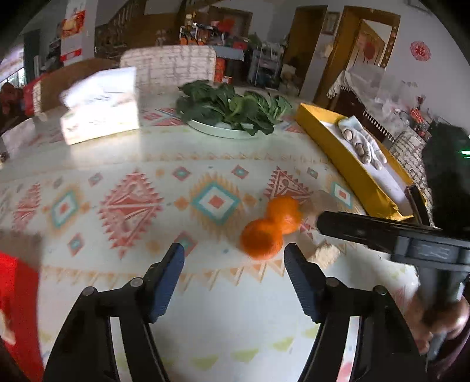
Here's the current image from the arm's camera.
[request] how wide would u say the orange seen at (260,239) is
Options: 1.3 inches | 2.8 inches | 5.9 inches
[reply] 1.3 inches
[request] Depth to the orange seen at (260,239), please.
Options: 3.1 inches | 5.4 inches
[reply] 5.4 inches
